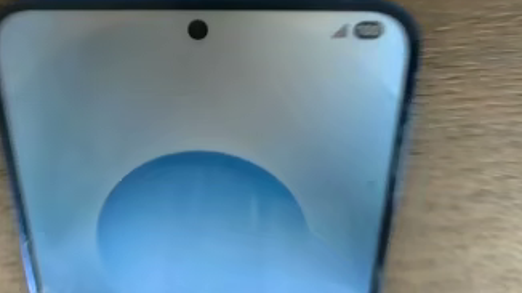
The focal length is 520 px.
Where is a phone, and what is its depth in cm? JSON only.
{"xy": [204, 112], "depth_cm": 9.3}
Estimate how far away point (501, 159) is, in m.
0.108
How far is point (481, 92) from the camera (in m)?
0.102
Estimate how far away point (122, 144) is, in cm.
9.5
